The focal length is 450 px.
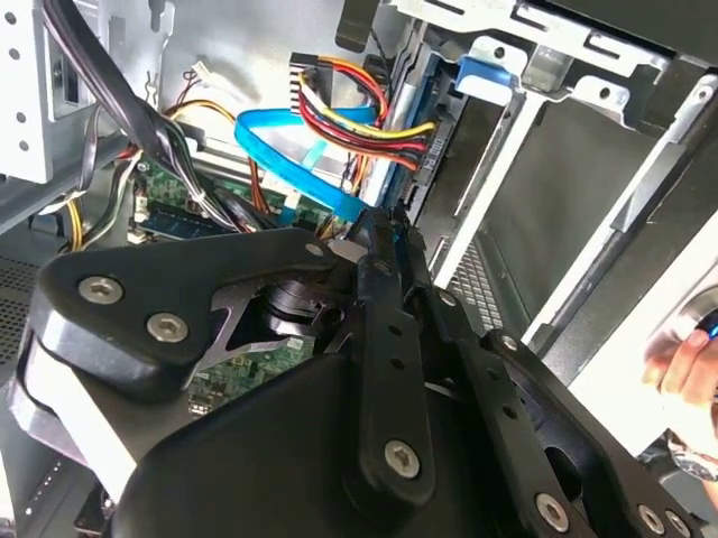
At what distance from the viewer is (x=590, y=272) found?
0.159 metres

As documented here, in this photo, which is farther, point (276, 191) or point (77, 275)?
point (276, 191)

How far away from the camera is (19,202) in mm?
198

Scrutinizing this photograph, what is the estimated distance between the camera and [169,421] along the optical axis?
0.066 metres

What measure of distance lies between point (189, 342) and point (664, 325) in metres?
0.431

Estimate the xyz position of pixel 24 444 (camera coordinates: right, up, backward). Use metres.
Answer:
(-0.214, -0.114, -0.283)

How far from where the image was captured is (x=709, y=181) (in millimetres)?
133

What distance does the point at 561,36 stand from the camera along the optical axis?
0.391 ft

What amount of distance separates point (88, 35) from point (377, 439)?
0.182 metres

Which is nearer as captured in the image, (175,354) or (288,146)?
(175,354)

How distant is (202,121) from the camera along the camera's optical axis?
0.299 metres

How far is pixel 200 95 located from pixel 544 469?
0.296 m

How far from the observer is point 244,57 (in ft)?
0.925

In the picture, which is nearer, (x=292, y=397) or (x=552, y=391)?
(x=292, y=397)

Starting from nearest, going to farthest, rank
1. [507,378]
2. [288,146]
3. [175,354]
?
[175,354], [507,378], [288,146]

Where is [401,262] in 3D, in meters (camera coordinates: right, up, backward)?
(0.014, 0.001, -0.138)

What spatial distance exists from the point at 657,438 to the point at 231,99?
1.719ft

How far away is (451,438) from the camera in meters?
0.079

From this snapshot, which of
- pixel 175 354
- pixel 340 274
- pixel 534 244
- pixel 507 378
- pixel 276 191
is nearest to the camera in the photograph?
pixel 175 354

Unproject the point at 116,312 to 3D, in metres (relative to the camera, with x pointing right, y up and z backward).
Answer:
(-0.037, -0.007, -0.068)

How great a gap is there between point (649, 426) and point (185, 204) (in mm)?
490

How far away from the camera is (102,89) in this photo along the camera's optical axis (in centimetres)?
17.6

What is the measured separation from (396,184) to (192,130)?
7.66 inches
